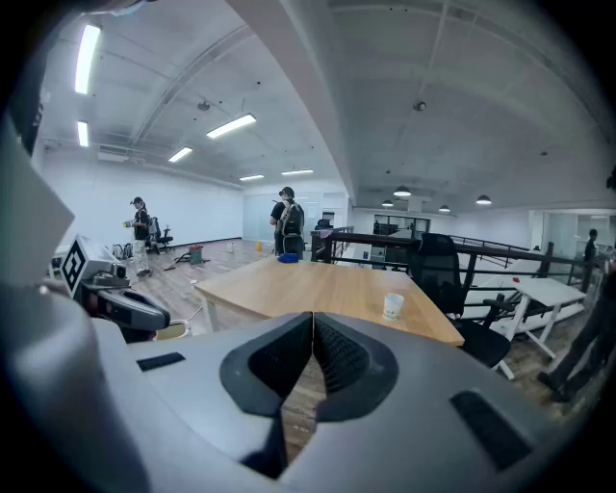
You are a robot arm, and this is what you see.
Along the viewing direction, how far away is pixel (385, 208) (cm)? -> 673.6 cm
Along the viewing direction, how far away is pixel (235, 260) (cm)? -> 379.6 cm
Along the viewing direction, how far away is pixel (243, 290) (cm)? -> 69.3 cm
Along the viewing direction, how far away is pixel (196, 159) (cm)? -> 448.9 cm
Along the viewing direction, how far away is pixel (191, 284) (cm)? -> 209.9 cm
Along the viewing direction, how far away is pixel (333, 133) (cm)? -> 152.3 cm
